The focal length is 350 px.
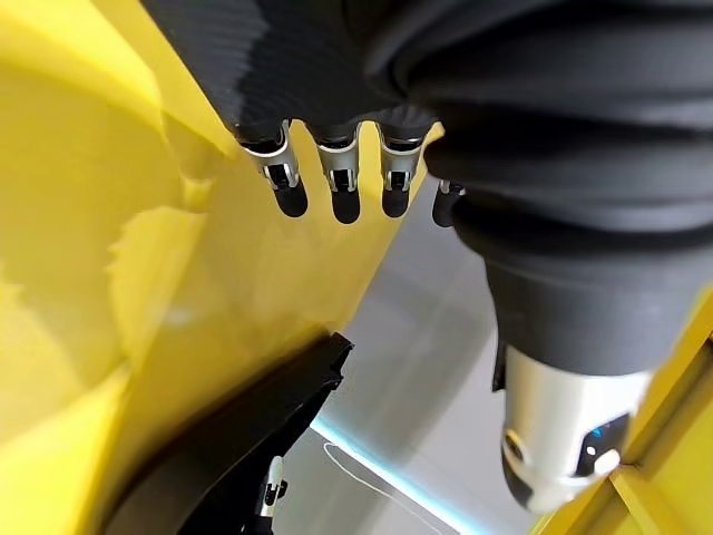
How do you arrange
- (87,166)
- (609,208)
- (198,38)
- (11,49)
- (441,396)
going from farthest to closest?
(441,396)
(87,166)
(11,49)
(198,38)
(609,208)

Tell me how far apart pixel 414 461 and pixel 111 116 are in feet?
2.556

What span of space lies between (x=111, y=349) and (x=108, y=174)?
88mm

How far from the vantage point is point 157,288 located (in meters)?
0.178

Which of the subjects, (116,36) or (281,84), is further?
(116,36)

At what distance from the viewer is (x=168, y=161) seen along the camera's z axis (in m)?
0.150

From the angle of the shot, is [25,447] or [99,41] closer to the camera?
[99,41]

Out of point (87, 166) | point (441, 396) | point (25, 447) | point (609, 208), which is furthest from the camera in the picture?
point (441, 396)

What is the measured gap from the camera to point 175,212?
0.165 meters

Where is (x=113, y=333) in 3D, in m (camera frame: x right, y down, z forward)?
(-0.121, 0.022, 0.168)

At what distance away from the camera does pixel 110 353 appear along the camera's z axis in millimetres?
173

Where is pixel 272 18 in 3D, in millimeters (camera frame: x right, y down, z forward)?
(-17, -50, 65)

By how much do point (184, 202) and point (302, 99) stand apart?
0.352 feet

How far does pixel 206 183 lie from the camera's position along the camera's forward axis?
0.172 meters

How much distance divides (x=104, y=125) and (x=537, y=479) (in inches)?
6.57

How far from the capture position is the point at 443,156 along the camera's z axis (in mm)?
61

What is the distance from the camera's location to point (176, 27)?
0.231 feet

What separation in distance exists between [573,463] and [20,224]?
170 millimetres

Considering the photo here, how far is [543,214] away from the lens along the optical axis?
5.1 centimetres

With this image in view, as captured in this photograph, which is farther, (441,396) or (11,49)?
(441,396)

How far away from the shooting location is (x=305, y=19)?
0.210ft

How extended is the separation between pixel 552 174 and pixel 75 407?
22.0 cm

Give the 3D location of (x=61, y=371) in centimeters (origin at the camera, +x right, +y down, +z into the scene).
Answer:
(-13.4, 3.7, 15.5)
